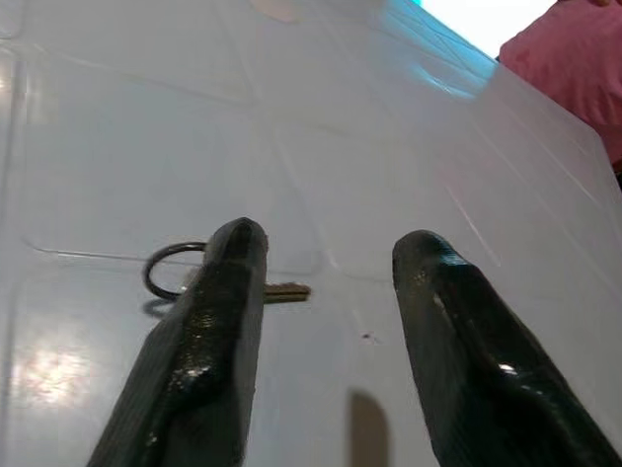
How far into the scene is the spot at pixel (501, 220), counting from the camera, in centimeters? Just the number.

25.3

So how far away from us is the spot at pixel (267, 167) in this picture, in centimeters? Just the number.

18.3

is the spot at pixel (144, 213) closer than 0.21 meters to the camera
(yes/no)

Yes

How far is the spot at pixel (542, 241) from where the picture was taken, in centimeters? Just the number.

26.1

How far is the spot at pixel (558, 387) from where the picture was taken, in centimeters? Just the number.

5.8

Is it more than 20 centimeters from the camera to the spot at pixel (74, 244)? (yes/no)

No

